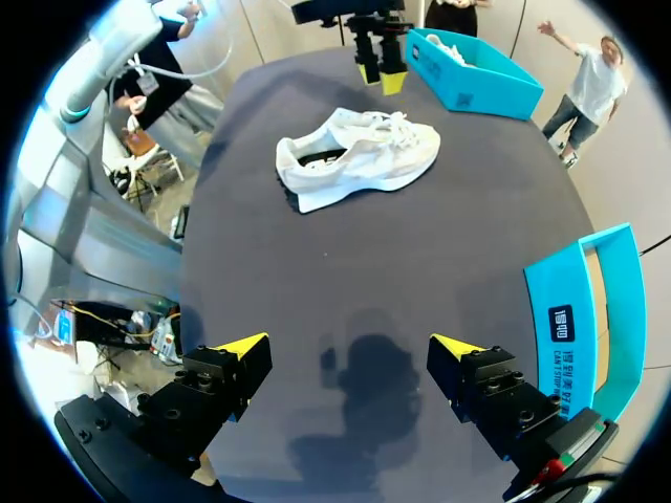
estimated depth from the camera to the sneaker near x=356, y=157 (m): 0.288
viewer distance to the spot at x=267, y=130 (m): 0.448
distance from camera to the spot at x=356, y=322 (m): 0.306
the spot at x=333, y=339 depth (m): 0.302
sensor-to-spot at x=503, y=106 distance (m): 0.373
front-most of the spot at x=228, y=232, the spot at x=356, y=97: spot at x=228, y=232
